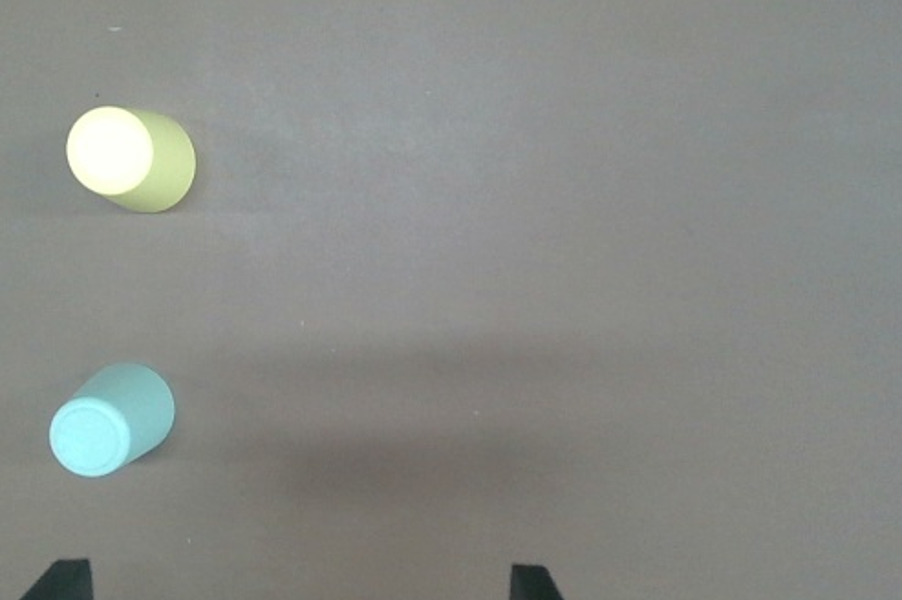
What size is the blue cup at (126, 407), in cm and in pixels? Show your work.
True size ≈ 9.8 cm
Endpoints: (67, 467), (159, 375)
Size in the image = √((159 − 67)² + (467 − 375)²) = 130 px
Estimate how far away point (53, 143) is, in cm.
54.0
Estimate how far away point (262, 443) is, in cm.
56.9
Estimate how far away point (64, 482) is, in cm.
57.5
